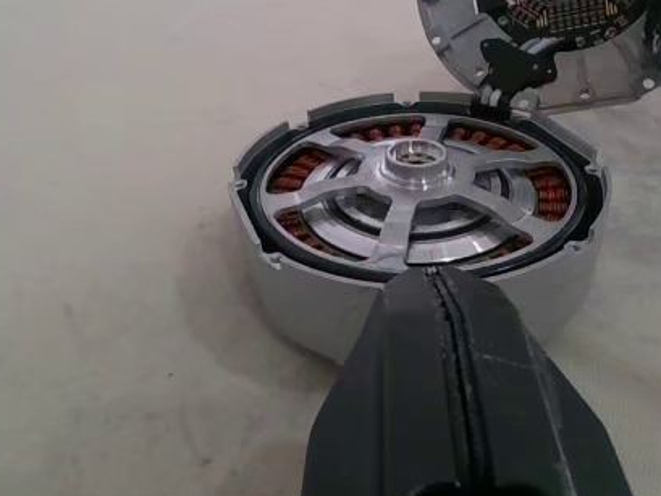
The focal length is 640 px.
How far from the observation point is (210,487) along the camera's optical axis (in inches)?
4.77

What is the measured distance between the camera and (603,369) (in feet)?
0.436

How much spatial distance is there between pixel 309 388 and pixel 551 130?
0.094 metres

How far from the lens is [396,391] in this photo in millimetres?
65

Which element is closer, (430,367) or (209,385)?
(430,367)

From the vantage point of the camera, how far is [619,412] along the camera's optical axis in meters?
0.123

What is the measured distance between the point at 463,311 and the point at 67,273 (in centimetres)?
13.4

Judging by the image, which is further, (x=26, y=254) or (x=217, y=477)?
(x=26, y=254)

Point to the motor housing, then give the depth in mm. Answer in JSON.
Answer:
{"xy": [419, 223], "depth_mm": 146}

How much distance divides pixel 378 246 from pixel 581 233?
0.044 metres

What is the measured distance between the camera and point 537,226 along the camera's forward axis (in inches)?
5.40

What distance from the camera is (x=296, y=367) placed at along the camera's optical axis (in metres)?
0.145

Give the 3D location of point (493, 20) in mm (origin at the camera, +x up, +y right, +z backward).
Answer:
(64, 46, -174)

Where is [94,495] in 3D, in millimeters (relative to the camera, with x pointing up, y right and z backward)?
(-47, -44, -122)

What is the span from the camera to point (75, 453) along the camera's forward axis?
0.130m

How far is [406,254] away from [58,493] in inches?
3.23

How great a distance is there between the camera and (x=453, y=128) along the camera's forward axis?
17.8 centimetres

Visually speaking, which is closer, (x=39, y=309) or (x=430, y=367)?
(x=430, y=367)
